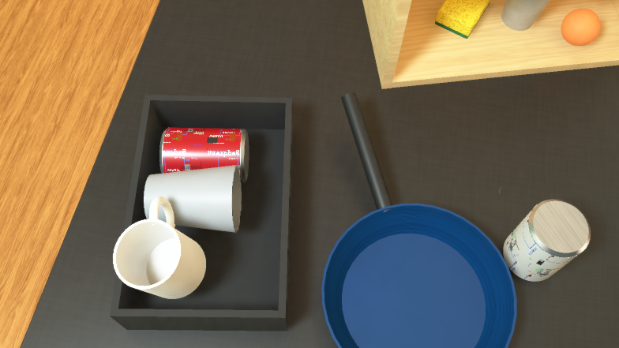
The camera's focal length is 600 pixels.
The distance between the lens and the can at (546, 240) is 0.70 m.
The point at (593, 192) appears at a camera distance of 0.85 m.
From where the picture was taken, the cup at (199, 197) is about 0.73 m away.
